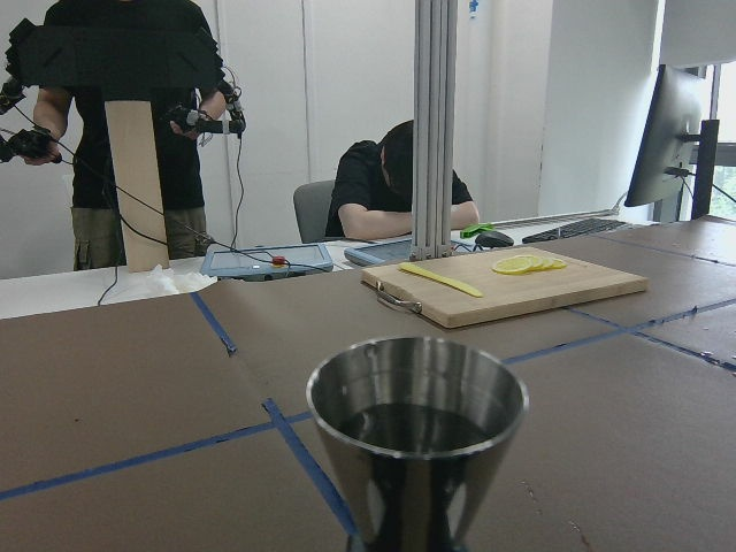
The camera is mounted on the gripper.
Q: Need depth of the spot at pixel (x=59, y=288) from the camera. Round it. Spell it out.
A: One hundred seventeen centimetres
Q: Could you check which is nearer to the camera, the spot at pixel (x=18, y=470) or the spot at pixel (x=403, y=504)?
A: The spot at pixel (x=403, y=504)
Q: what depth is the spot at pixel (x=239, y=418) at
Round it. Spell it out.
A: Forty-three centimetres
